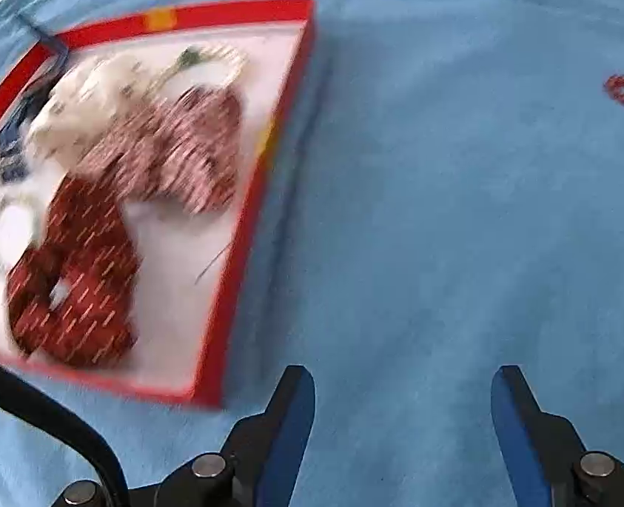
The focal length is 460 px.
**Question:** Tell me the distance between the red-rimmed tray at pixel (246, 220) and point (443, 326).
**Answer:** ~9.9 cm

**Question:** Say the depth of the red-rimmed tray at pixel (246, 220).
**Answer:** ~20.5 cm

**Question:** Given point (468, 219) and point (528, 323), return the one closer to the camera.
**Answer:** point (528, 323)

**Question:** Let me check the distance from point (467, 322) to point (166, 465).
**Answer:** ~14.5 cm

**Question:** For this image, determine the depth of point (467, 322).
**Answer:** ~18.7 cm

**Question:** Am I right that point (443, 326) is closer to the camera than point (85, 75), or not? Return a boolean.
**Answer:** true

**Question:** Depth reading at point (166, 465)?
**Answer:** ~17.4 cm

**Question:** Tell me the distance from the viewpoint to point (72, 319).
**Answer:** ~16.4 cm

